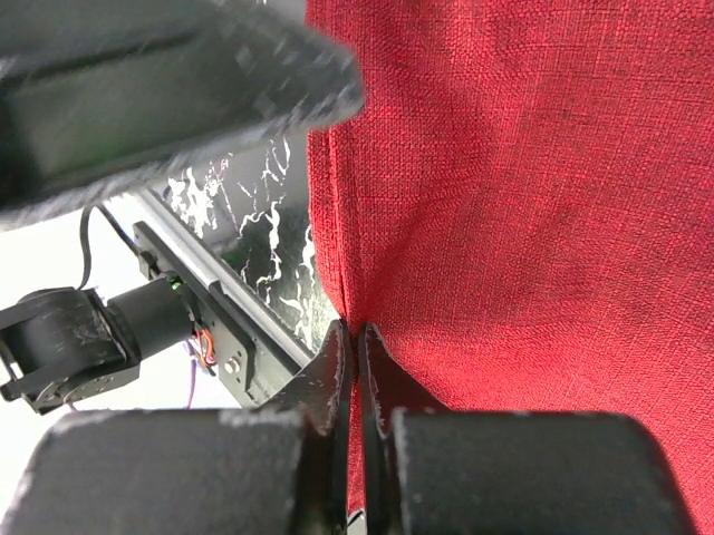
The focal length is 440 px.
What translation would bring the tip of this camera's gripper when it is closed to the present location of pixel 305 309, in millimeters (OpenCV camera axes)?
(-36, 5, 140)

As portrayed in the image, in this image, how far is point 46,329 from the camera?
31.6 cm

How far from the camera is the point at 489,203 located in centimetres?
14.1

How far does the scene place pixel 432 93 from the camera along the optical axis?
128 mm

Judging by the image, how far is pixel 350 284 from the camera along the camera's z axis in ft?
0.440

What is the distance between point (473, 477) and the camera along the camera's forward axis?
0.031 meters

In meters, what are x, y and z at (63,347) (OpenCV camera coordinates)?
(-0.218, 0.055, 0.315)

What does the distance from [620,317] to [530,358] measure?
34 millimetres

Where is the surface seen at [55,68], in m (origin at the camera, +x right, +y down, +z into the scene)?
(-0.055, -0.037, 0.077)

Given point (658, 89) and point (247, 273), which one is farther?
point (247, 273)

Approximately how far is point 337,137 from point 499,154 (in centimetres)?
5.1

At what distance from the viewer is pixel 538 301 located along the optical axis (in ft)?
0.492

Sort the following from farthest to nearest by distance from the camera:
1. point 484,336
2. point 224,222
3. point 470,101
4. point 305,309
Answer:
1. point 224,222
2. point 305,309
3. point 484,336
4. point 470,101

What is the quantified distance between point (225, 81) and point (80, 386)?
0.325m

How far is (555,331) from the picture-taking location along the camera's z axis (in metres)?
0.152

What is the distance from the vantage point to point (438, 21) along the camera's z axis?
124 mm

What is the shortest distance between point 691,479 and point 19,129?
0.105 meters

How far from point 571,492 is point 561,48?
0.398 feet

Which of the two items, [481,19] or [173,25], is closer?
[173,25]

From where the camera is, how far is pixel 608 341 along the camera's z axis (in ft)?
0.470

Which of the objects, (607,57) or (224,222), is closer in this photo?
(607,57)

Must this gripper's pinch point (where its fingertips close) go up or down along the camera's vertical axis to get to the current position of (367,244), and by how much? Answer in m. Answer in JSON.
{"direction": "up", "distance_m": 0.028}

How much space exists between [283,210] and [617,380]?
0.629ft

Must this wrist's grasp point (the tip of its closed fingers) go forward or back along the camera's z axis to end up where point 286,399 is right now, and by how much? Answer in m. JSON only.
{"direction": "back", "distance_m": 0.067}

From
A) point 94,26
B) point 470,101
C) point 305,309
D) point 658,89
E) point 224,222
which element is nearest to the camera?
point 94,26

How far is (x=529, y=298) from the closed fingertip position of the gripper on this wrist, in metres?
0.061

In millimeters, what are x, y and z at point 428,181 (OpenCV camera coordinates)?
(21, -28, 134)
